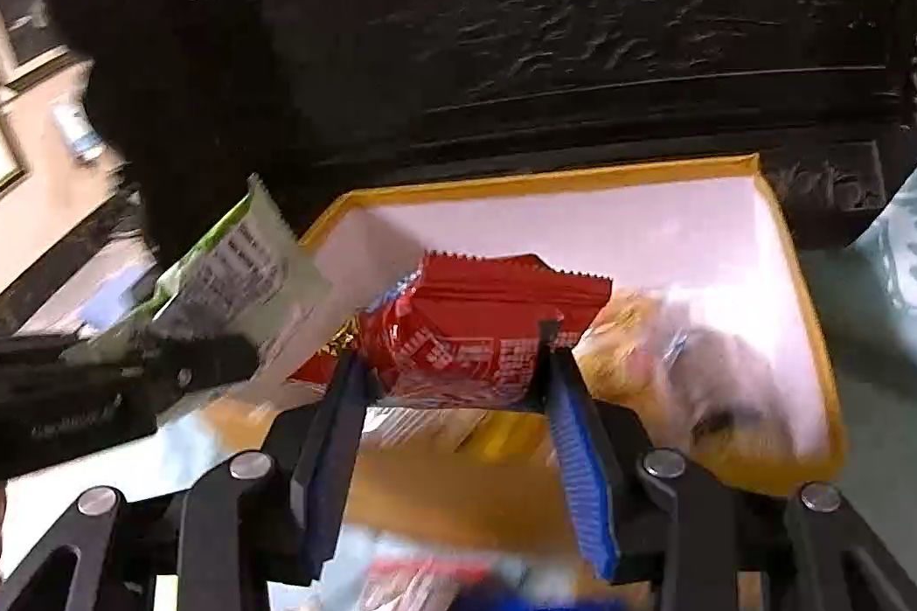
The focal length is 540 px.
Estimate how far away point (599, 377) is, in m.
0.276
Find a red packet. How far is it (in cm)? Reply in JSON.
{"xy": [454, 336], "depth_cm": 11.4}
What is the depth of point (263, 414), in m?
0.239
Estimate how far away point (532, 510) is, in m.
0.206
